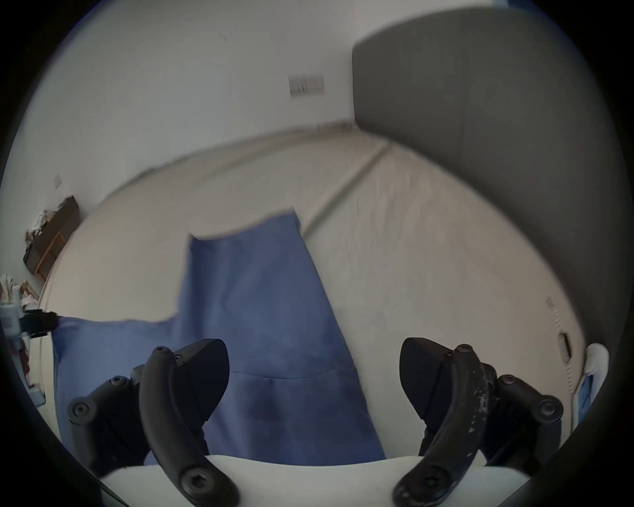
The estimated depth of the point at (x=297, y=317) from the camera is 15.8 cm.
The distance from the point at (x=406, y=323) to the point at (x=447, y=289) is 6.5 cm.
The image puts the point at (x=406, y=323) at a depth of 14.6 cm.
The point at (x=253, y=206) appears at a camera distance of 29.5 cm.
